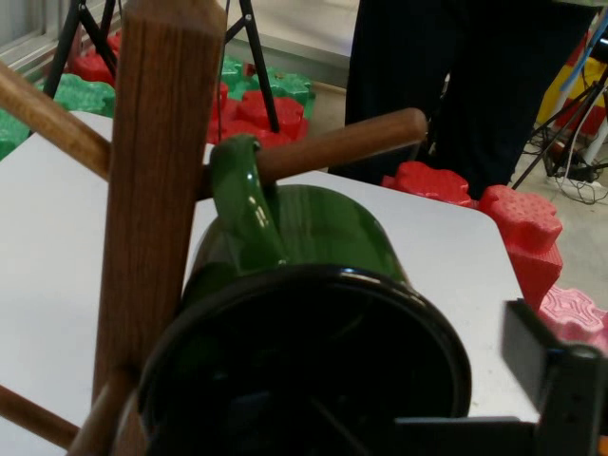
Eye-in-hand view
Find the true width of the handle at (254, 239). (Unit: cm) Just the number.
1.3
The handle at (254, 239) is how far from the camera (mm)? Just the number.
145
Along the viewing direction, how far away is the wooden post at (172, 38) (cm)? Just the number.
12.8
